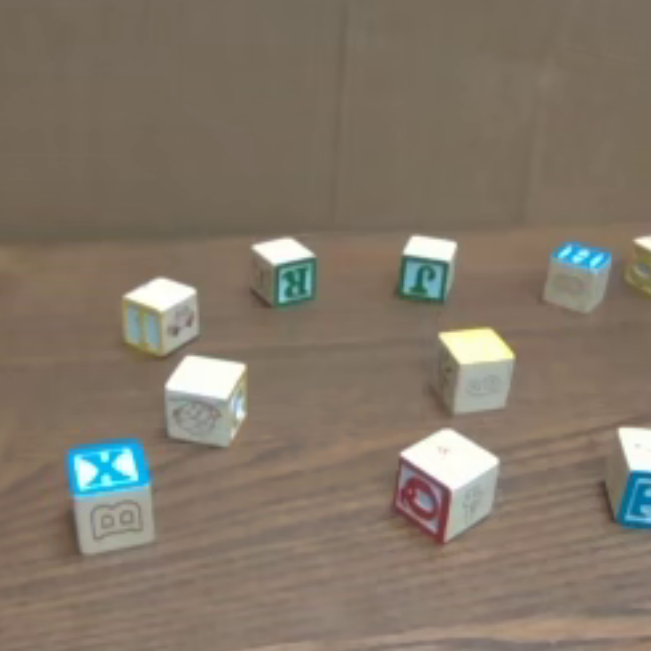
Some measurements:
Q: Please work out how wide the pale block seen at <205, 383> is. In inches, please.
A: 1.4 inches or so.
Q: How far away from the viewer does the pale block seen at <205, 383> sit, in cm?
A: The pale block seen at <205, 383> sits about 39.4 centimetres away.
